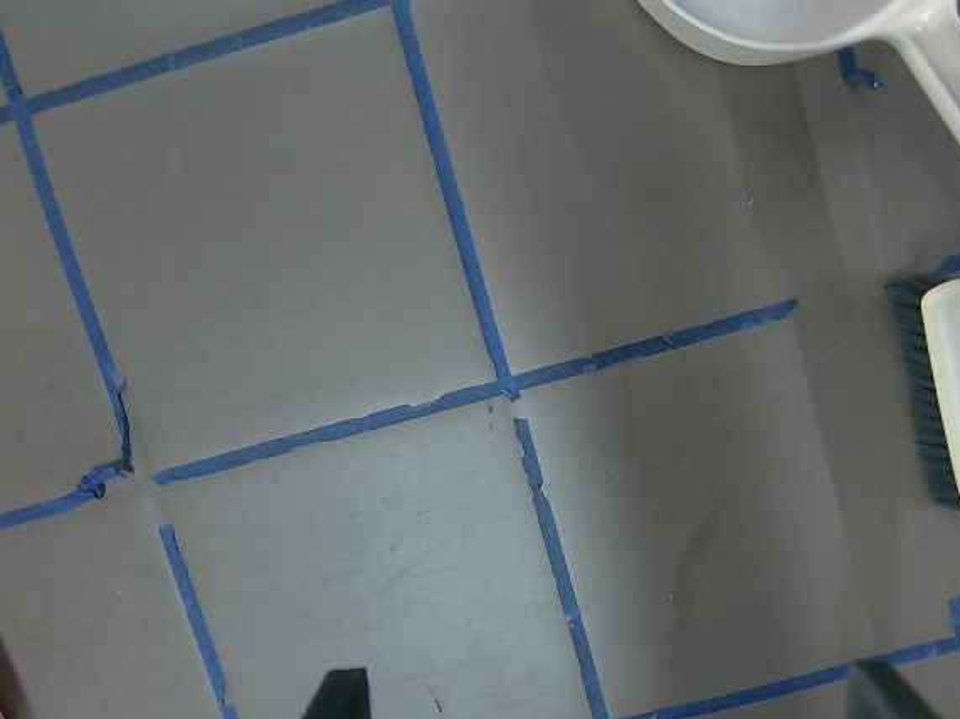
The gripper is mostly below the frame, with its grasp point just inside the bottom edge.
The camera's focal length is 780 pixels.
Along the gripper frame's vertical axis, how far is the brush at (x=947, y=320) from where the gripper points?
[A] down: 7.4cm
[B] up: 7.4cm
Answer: [B]
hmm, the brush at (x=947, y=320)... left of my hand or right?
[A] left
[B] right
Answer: [B]
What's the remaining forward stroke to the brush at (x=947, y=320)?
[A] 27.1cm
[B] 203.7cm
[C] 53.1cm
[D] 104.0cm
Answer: [A]
